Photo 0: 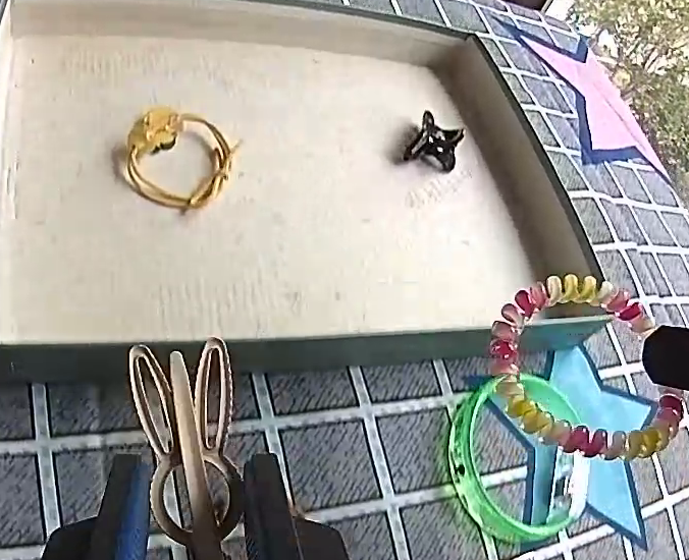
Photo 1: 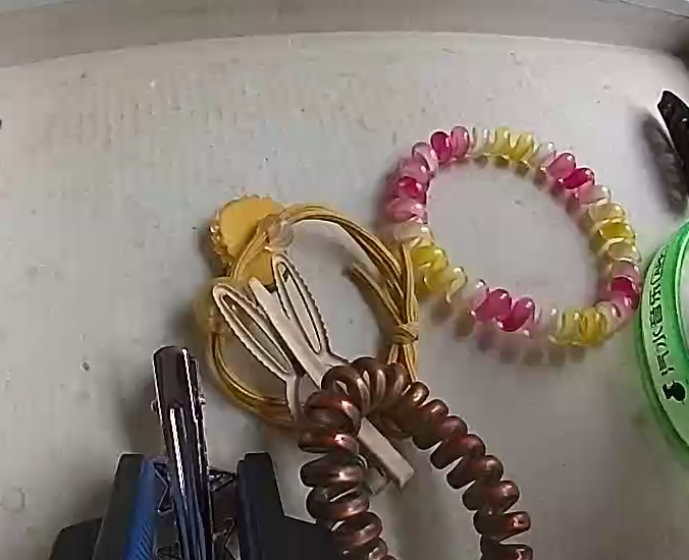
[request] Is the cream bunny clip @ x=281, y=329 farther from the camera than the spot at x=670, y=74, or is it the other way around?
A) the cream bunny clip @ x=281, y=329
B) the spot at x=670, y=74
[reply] B)
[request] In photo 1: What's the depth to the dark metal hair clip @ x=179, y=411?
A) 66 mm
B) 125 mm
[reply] B)
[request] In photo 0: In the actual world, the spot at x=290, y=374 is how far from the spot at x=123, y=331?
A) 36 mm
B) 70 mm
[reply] B)
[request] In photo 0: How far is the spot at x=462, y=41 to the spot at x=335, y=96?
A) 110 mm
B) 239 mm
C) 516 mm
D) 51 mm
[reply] A)
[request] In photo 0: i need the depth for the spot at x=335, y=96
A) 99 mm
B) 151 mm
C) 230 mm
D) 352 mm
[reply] D)
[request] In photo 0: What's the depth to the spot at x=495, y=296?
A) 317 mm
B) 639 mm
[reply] A)
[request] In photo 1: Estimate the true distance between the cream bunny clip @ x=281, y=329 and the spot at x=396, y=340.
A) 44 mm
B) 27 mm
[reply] B)
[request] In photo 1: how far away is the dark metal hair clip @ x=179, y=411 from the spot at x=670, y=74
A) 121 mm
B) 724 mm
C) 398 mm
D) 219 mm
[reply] D)
